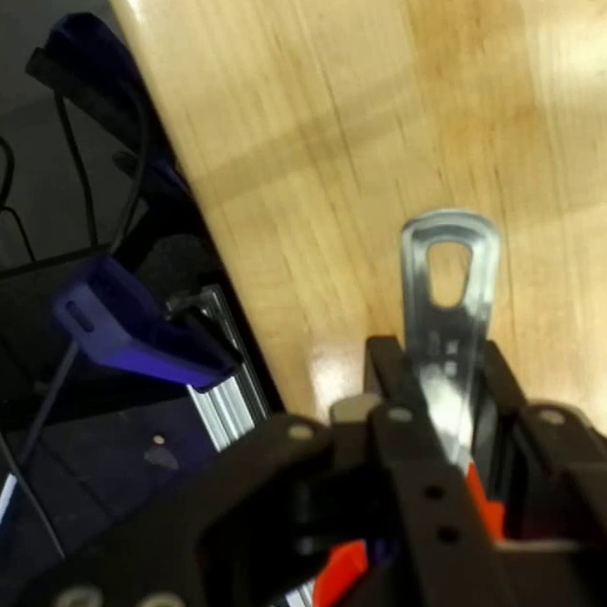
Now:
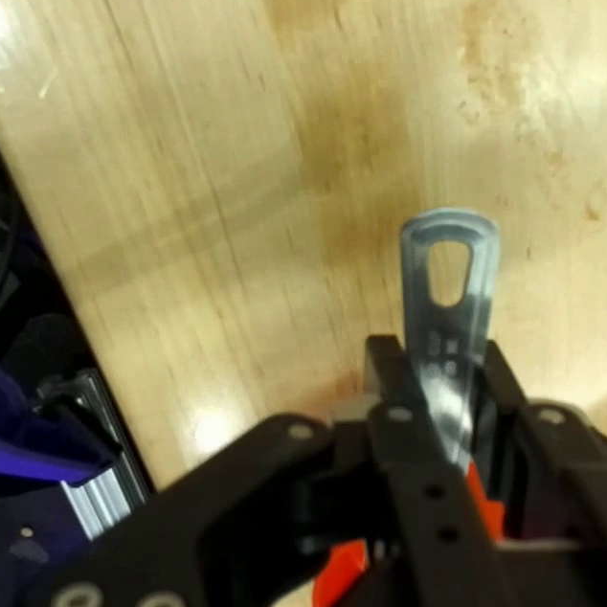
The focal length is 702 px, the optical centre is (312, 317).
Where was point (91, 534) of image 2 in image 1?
[215, 447]
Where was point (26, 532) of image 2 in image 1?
[158, 440]
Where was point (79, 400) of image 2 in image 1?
[205, 311]
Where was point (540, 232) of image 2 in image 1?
out of view
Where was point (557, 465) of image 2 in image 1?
on the gripper
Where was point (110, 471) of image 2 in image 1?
[233, 379]
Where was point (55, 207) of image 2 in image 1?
[181, 106]
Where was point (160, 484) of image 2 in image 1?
[278, 379]
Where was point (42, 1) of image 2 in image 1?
out of view
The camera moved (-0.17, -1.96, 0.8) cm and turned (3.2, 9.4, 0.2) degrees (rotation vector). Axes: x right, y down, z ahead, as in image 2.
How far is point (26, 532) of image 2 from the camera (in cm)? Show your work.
Match in image 1: (158, 440)
Lens distortion: small
Corrected for the turn = (158, 440) rotated by (-3.2, -9.4, -0.2) degrees = (29, 489)
Shift in y = 489 - 532 = -43 px
Pixels from centre = 489 - 317 = 172 px
Depth = (focal length * move down - pixels from centre * move ahead) / shift = (702 * (-1.96) - 172 * 0.8) / (-43) = (-1375.92 - 137.6) / (-43) = -1513.52 / (-43) = 35.2 cm
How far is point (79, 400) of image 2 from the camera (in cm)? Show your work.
Match in image 1: (205, 311)
Lens distortion: small
Corrected for the turn = (205, 311) rotated by (-3.2, -9.4, -0.2) degrees = (83, 351)
Shift in y = 351 - 400 = -49 px
Pixels from centre = 351 - 317 = 34 px
Depth = (focal length * move down - pixels from centre * move ahead) / shift = (702 * (-1.96) - 34 * 0.8) / (-49) = (-1375.92 - 27.2) / (-49) = -1403.12 / (-49) = 28.6 cm
